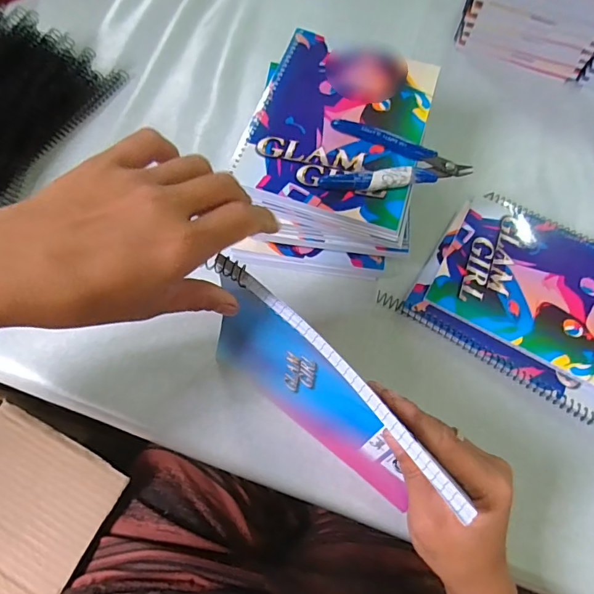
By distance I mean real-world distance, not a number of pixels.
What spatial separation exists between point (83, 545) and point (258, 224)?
0.383 m

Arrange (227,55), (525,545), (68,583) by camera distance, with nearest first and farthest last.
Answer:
(525,545) → (68,583) → (227,55)

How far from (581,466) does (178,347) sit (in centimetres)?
35.2

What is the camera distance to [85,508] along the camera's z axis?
17.16 inches

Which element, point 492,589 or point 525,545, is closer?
point 492,589

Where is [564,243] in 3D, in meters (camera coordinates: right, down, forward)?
(0.265, -0.054, 0.439)

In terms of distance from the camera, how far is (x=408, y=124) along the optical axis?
15.36 inches

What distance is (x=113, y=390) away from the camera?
371 mm

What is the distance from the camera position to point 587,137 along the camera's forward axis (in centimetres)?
54.0

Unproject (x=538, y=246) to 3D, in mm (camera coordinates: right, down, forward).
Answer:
(237, -50, 434)

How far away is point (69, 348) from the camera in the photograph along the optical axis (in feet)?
1.253

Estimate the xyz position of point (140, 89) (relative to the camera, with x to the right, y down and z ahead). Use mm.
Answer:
(-182, -240, 512)

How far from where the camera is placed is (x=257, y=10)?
576 mm

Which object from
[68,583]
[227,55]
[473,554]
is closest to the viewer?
[473,554]

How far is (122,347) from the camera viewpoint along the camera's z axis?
383 millimetres

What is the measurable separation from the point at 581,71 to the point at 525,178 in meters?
0.186

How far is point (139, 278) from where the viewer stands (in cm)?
19.5

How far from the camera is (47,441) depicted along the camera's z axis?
0.465 meters

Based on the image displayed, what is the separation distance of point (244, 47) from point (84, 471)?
1.711 feet

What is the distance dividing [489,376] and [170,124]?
417 millimetres

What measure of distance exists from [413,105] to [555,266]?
204mm

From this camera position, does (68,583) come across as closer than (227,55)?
Yes

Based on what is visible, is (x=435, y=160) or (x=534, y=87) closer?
(x=435, y=160)
